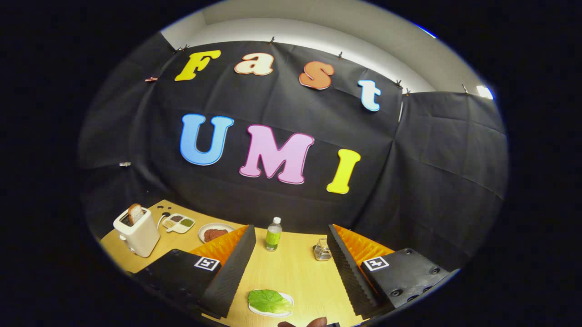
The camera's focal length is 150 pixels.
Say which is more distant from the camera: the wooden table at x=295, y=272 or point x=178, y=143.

point x=178, y=143

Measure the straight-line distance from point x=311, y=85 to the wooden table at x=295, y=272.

about 1.104 m

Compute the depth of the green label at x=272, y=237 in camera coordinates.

about 0.579 m

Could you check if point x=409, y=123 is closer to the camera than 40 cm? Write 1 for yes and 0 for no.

0

